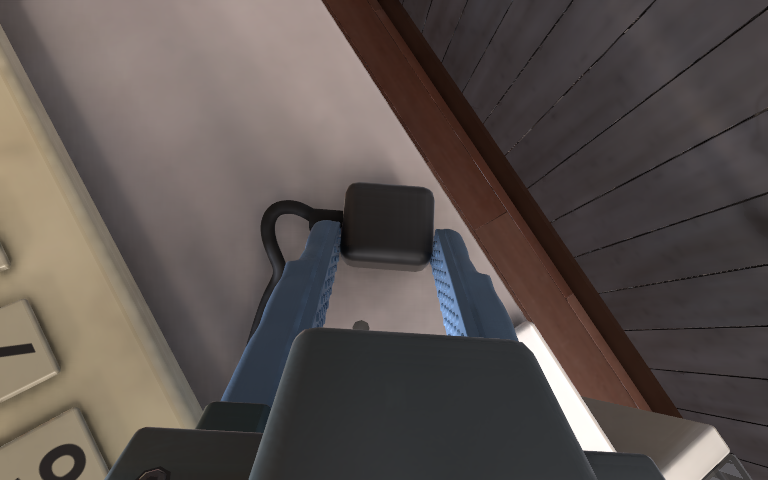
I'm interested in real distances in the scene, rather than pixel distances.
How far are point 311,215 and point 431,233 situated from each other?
0.052m

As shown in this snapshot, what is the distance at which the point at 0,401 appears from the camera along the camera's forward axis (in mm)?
116

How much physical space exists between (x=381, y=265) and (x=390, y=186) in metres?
0.034

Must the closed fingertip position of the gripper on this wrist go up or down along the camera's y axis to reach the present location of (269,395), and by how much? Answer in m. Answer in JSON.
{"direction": "down", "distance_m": 0.030}

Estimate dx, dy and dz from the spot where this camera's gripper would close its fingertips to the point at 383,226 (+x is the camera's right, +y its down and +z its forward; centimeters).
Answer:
(-0.1, -0.7, -0.7)

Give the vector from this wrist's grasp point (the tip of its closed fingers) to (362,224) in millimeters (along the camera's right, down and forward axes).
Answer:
(-10, -7, -7)

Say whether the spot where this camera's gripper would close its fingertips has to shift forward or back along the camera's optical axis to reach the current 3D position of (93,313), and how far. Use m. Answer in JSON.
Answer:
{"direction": "back", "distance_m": 0.035}

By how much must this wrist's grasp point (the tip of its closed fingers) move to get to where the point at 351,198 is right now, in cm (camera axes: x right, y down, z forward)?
(-1.5, -1.9, -0.4)

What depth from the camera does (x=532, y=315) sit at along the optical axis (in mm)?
1204

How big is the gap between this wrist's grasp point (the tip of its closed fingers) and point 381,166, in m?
0.063

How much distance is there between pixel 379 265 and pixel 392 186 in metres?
0.035

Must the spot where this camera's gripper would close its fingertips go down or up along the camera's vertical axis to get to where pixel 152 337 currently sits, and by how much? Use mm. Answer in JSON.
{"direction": "down", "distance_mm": 34}

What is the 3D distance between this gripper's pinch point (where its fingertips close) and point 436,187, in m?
0.063

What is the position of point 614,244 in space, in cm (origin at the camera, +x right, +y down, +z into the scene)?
(59.8, 1.2, 100.2)

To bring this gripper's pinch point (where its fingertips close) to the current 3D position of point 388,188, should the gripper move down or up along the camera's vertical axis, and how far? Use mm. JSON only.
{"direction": "up", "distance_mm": 23}

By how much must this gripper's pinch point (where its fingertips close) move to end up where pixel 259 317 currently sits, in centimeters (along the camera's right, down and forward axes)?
(-5.6, 3.3, 0.3)

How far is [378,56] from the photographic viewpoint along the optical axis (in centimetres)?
136.0

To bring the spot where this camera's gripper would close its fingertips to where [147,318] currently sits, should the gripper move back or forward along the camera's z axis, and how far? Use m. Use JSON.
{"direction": "back", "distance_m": 0.025}

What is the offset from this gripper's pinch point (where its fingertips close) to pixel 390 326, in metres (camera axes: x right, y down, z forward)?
(0.002, 0.042, 0.025)

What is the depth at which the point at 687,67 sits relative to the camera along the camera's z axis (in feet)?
2.190
